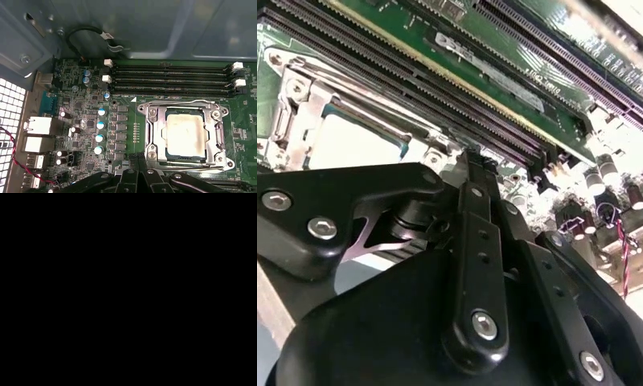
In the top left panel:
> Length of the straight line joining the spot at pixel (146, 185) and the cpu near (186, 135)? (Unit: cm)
about 8.7 centimetres
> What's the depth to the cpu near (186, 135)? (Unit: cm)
about 16.7 centimetres
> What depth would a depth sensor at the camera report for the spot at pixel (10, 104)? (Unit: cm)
about 13.9 centimetres
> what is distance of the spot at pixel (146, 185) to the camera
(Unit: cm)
about 9.8 centimetres
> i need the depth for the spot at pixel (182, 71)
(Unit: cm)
about 19.3 centimetres
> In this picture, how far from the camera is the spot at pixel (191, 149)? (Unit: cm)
about 16.4 centimetres
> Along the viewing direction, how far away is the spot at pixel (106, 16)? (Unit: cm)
about 14.0 centimetres
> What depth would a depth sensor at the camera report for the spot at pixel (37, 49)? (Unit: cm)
about 13.7 centimetres
